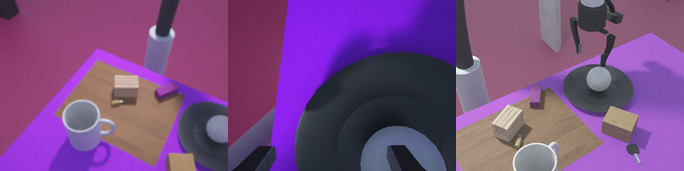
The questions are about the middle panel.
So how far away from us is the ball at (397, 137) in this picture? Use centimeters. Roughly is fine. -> It's roughly 12 centimeters from the lens.
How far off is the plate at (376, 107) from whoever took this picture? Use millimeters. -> It's 161 millimeters away.
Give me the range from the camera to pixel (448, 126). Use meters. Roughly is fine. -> Pixel (448, 126) sits about 0.16 meters away.
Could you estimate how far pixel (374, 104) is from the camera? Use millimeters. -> Roughly 160 millimeters from the viewpoint.
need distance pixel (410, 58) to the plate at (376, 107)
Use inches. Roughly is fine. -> Around 2 inches.
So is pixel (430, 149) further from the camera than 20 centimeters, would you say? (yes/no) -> no
